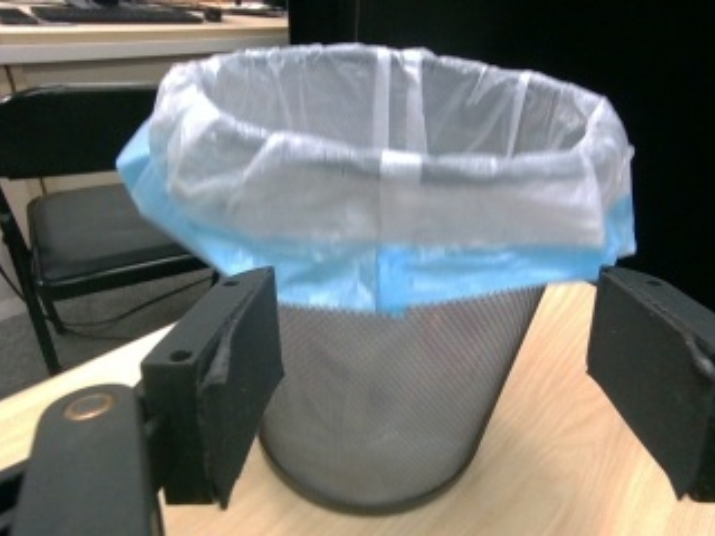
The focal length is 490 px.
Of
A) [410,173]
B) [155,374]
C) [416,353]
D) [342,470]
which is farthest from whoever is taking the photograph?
[342,470]

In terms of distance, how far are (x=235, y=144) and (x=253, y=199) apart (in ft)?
0.074

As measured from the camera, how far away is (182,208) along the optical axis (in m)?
0.199

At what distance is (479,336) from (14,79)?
1400mm

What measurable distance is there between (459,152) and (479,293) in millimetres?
216

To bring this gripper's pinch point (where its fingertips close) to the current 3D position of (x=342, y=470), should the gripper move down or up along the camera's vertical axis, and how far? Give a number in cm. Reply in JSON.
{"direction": "down", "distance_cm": 12.3}

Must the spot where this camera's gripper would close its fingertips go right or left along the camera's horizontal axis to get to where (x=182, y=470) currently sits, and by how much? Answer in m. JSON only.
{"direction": "left", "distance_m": 0.043}

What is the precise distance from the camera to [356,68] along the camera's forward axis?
0.361m

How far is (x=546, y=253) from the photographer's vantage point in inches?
7.61

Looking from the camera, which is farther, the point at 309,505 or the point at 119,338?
the point at 119,338

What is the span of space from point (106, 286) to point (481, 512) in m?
0.870

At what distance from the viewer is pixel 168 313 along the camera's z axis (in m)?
1.461

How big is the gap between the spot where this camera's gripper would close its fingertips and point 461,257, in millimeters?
84

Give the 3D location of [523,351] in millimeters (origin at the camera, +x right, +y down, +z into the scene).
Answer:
(173, 87, 491)

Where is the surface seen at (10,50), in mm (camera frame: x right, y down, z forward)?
(-800, -504, 1158)

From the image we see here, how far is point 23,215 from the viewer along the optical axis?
1.244m

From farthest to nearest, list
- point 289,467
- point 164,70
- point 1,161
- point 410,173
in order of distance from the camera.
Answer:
point 164,70, point 1,161, point 289,467, point 410,173

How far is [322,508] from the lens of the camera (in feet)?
1.112

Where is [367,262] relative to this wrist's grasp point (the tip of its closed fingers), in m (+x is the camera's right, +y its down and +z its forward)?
(-0.013, -0.009, 0.078)

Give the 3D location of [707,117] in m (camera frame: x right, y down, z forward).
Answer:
(0.773, -0.334, 1.015)

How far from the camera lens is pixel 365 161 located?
0.175 m

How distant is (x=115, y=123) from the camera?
2.706 ft

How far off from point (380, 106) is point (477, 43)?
115.2cm

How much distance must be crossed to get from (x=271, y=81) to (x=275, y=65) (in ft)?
0.036

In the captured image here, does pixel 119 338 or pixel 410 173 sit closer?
pixel 410 173

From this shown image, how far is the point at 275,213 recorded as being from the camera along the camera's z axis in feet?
0.625

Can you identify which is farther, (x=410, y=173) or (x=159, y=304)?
(x=159, y=304)
